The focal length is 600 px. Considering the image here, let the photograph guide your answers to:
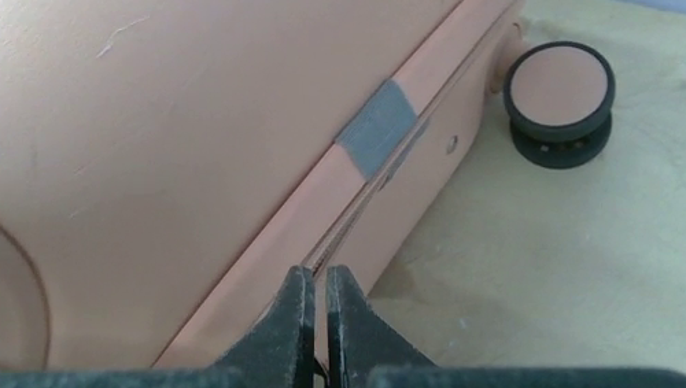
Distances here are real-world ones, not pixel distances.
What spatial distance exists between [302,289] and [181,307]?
0.035 metres

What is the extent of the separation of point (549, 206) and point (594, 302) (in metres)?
0.059

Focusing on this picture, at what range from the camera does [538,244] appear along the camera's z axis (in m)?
0.306

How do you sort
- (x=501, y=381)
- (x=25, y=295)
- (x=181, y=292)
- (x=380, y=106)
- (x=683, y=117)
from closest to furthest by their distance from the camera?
(x=501, y=381) < (x=25, y=295) < (x=181, y=292) < (x=380, y=106) < (x=683, y=117)

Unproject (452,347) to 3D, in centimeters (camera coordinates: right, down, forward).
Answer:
(5.1, 7.2, 28.0)

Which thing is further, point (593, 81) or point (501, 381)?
point (593, 81)

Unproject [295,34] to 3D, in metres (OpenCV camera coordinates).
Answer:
(-0.012, -0.040, 0.149)

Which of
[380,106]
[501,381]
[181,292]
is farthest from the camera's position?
[380,106]

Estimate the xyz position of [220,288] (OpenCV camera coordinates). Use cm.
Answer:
(-3.0, 2.3, 14.6)

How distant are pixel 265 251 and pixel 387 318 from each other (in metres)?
0.158

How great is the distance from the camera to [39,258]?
0.391ft

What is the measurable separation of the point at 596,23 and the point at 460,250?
202mm

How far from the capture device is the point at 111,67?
123 millimetres

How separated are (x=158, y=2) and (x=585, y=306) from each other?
236 mm

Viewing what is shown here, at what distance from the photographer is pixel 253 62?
5.56 inches

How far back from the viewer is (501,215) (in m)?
0.321

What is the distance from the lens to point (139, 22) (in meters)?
0.126

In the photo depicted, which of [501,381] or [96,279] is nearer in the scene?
[501,381]

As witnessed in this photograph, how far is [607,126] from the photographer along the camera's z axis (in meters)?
0.323

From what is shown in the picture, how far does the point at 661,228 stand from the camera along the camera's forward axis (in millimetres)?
299

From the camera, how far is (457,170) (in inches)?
13.61

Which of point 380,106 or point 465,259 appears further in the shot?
point 465,259
